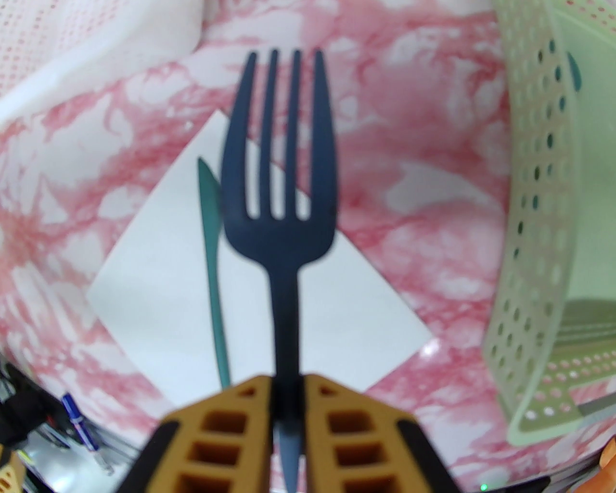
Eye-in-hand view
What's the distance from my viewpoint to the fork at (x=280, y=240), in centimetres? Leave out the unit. 6.5
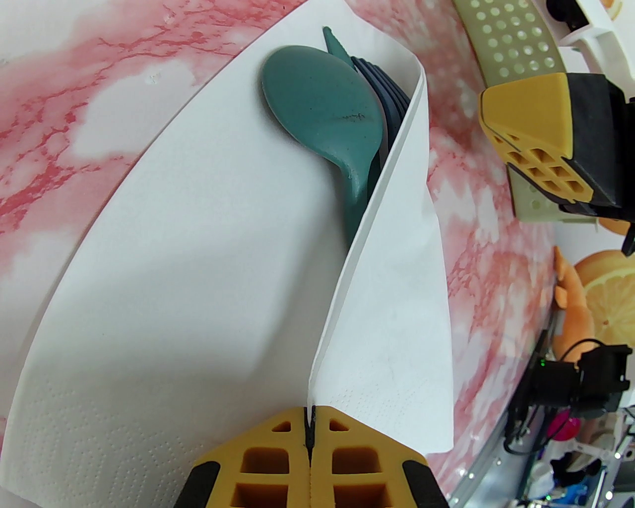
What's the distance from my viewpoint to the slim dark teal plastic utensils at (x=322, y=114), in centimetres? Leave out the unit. 8.7
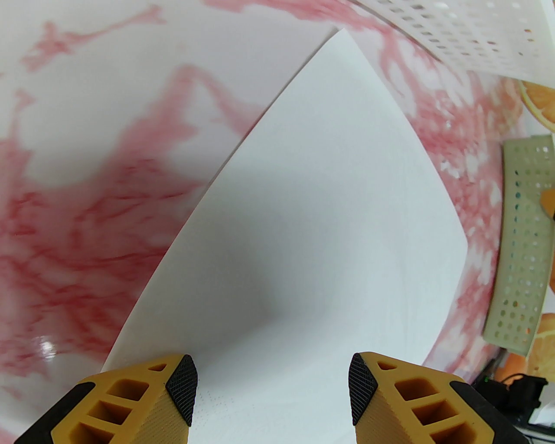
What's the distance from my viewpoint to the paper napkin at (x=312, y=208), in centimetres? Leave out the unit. 11.4
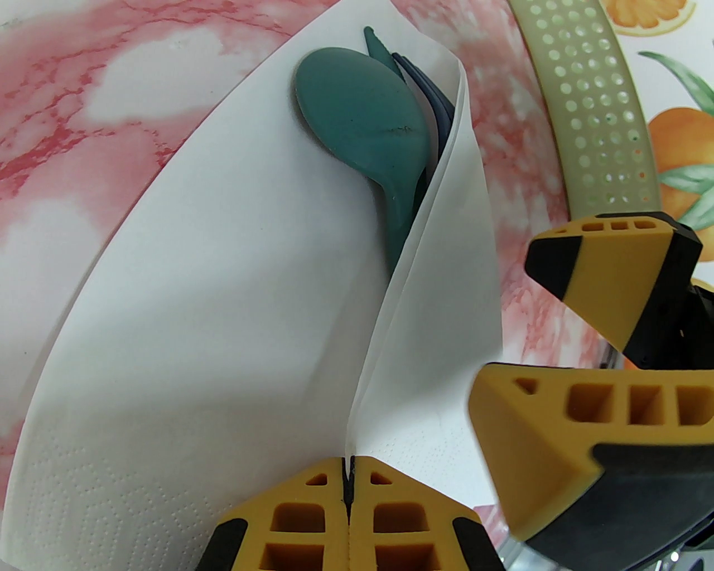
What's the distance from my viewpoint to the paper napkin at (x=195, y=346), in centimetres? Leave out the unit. 7.0
